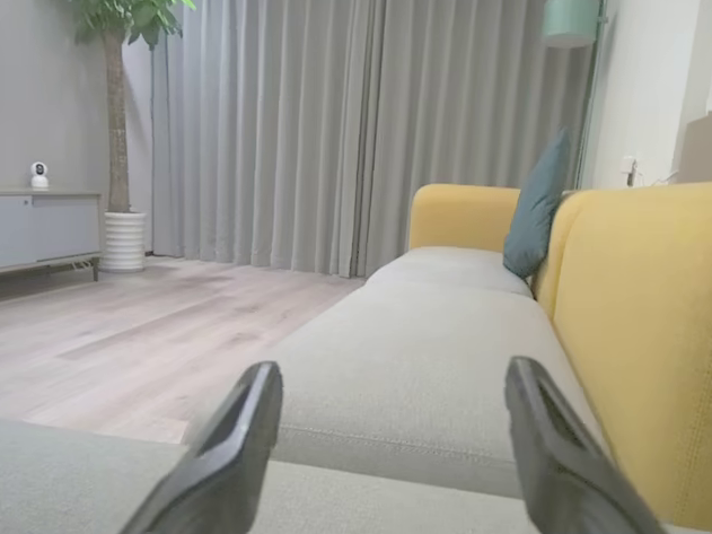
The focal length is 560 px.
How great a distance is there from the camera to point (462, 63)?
371.8 cm

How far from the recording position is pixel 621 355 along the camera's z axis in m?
0.77

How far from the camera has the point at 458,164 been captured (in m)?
3.78

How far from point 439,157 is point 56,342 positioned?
8.550 ft

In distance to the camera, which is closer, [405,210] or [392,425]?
[392,425]

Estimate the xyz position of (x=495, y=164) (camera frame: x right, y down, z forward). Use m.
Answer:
(0.925, -0.672, 3.726)

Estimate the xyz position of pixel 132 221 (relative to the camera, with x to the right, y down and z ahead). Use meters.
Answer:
(-1.363, -0.268, 3.528)

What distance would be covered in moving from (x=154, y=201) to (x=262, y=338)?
247.9 cm

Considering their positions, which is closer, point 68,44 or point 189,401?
point 189,401

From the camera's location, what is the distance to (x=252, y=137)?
4083mm

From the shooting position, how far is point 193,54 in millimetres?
4130

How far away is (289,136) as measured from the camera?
401.5 cm

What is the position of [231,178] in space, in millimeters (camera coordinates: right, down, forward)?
(-887, -622, 4152)

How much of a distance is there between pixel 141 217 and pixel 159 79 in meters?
1.20

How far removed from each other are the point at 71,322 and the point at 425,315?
175.2cm

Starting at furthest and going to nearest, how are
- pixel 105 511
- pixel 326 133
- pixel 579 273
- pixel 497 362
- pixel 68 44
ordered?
1. pixel 326 133
2. pixel 68 44
3. pixel 579 273
4. pixel 497 362
5. pixel 105 511

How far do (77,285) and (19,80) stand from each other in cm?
109.5

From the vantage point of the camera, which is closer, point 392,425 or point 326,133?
point 392,425

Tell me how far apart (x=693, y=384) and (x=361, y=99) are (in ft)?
11.69

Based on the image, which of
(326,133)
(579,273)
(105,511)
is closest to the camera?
(105,511)

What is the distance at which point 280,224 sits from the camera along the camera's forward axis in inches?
160.93

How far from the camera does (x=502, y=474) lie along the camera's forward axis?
614mm

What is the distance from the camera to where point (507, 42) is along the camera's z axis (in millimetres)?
3643
